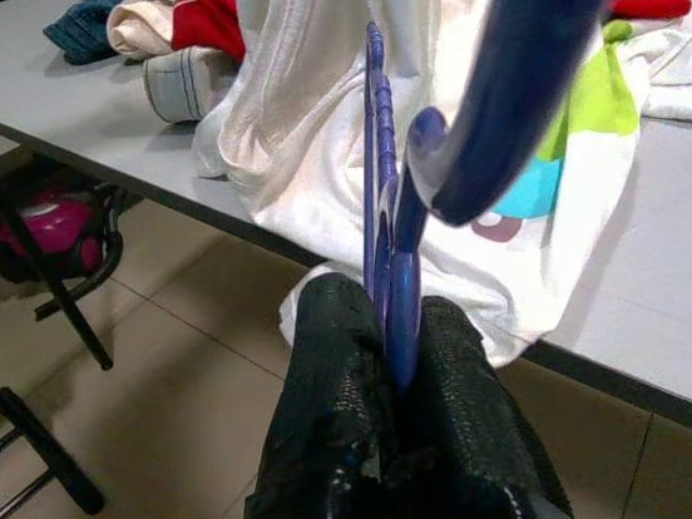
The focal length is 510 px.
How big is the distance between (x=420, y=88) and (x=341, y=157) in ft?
0.20

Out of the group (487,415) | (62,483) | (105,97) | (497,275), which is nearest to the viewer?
(487,415)

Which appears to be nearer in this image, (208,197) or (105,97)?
(208,197)

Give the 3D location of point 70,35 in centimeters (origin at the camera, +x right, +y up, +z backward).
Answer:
(-29.4, 23.9, -53.7)

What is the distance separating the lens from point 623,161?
26.9cm

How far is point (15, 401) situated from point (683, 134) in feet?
3.63

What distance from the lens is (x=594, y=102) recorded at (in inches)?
11.42

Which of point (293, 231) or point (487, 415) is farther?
point (293, 231)

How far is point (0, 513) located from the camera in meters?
0.87

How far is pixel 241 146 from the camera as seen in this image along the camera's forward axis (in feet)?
0.90

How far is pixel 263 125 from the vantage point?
27.6cm

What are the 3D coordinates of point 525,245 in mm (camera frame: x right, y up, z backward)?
(90, 7, -252)

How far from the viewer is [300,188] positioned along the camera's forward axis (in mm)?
289

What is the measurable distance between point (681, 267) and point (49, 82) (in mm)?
579

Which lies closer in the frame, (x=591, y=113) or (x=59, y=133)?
(x=591, y=113)

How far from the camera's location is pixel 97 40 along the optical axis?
540 millimetres

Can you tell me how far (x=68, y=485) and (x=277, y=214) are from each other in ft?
2.76

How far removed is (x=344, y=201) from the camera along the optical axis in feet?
0.91

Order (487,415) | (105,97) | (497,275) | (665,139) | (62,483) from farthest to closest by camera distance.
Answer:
(62,483) > (105,97) > (665,139) > (497,275) > (487,415)

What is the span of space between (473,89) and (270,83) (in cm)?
22.7

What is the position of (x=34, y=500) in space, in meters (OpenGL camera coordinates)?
(-0.563, -0.437, -0.899)

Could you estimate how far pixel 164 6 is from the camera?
516 mm

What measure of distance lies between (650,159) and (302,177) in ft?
0.69
